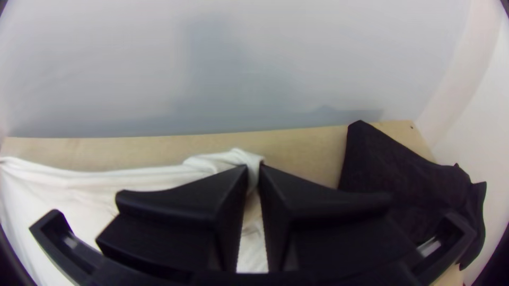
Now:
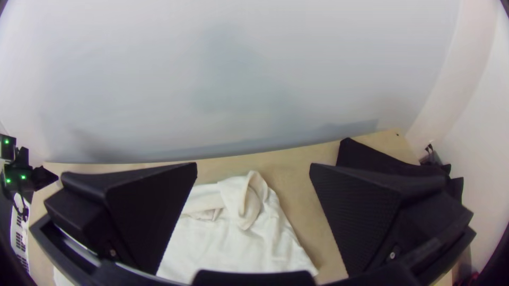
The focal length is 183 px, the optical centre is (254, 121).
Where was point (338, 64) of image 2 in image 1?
[349, 17]
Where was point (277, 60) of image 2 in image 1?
out of view
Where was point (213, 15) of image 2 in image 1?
out of view
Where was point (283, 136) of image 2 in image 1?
[264, 116]
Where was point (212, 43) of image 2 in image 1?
out of view
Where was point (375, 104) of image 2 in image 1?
[384, 88]
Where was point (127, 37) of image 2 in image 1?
out of view
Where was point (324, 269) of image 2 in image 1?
out of view
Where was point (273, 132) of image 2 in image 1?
[250, 107]
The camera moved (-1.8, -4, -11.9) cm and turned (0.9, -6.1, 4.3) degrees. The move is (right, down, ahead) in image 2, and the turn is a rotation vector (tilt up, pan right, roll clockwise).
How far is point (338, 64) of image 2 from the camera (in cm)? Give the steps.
Same point in image 1: (349, 17)
Lens distortion: too large to triangulate
Depth ≈ 29.4 cm
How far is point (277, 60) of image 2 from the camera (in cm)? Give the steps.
Same point in image 1: out of view, so can't triangulate
Depth ≈ 27.4 cm
